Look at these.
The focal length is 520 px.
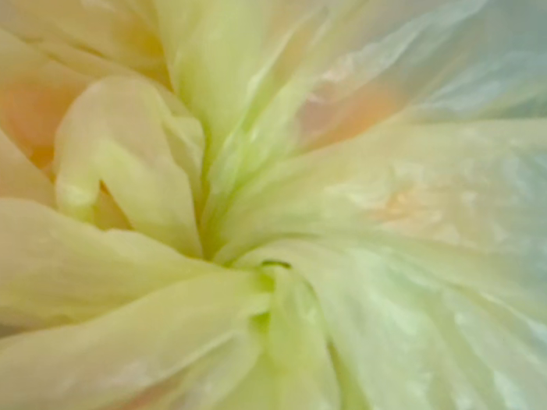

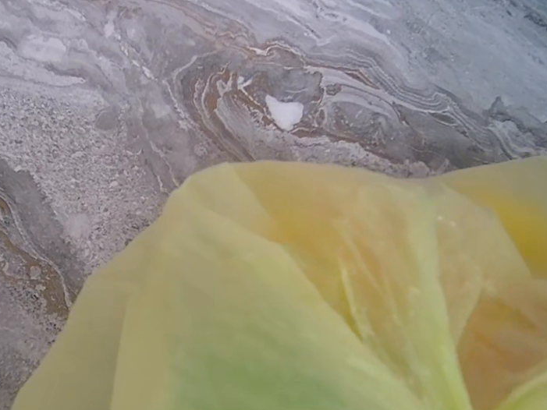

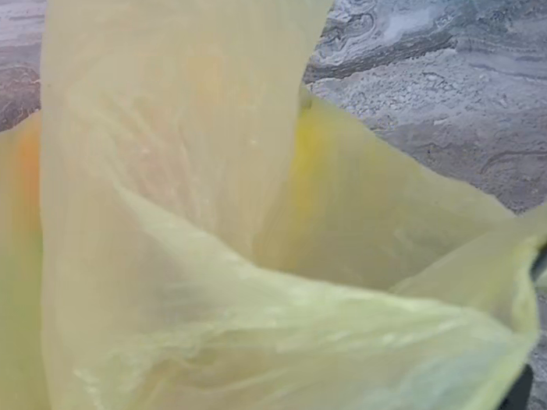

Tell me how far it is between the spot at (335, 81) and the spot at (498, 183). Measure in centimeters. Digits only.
11.4
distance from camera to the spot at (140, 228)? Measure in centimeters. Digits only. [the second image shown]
24.0
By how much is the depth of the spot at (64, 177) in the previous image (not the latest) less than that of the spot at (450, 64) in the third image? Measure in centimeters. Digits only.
15.8
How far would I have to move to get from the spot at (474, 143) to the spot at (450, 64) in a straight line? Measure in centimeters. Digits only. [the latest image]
5.3
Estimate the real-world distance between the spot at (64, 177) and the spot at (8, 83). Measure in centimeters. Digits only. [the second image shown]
5.5
